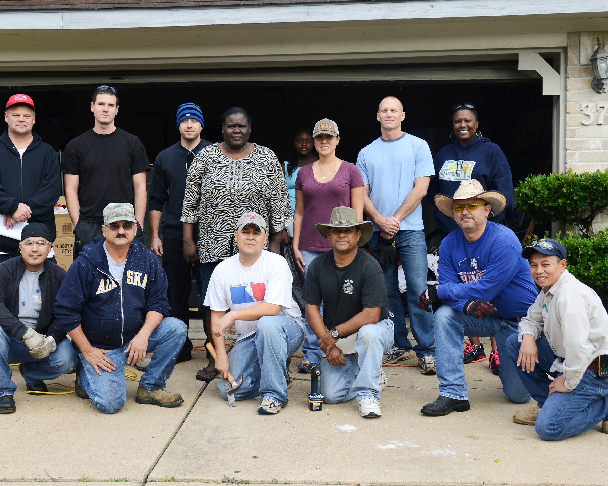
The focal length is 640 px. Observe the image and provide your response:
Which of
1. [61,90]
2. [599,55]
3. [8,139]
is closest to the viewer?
[8,139]

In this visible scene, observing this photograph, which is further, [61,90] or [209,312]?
[61,90]

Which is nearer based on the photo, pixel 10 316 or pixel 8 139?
pixel 10 316

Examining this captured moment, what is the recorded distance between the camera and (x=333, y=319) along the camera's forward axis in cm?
403

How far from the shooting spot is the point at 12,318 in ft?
12.6

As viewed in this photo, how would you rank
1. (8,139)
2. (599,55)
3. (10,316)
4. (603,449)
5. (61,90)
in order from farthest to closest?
(61,90) > (599,55) > (8,139) > (10,316) > (603,449)

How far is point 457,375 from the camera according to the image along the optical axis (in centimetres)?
386

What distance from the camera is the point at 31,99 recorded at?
14.4 feet

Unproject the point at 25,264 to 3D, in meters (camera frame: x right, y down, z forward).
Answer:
(-1.78, 0.13, 4.07)

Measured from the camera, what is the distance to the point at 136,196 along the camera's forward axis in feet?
15.6

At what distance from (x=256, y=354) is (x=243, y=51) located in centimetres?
315

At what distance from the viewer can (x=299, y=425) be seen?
11.8ft

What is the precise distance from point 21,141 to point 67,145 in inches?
12.4

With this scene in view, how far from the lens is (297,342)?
160 inches

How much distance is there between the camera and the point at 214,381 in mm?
4469

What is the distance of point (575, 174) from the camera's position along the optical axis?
539cm

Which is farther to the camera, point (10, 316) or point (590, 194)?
point (590, 194)

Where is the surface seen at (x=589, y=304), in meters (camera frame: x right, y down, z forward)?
(1.44, 0.31, 3.28)

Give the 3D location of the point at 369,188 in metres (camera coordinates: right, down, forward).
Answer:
(0.50, -0.42, 4.96)

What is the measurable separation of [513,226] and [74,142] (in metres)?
4.28

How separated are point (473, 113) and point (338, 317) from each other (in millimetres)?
2143

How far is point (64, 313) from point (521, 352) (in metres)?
2.61

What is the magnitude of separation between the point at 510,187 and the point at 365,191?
1.15 metres
